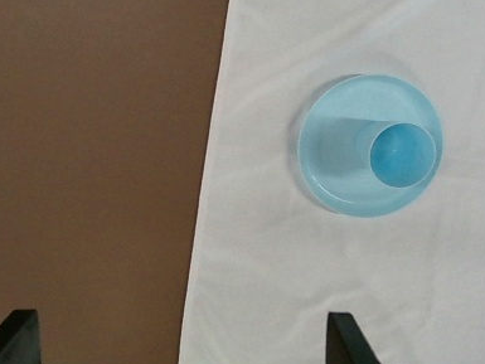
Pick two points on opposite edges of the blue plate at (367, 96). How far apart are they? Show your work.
Real size ≈ 18.2 cm
Edge pixels: (370, 76), (370, 216)
Size in pixels = 216 - 76 = 140 px
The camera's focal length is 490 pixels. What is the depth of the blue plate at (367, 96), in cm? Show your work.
Distance = focal length * real size / size in pixels = 490 * 18.2 / 140 = 63.7 cm
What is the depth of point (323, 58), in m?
0.609
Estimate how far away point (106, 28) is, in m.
0.601
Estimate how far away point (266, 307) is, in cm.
67.8
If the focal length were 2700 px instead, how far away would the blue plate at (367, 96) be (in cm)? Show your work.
Distance = focal length * real size / size in pixels = 2700 * 18.2 / 140 = 351.0 cm
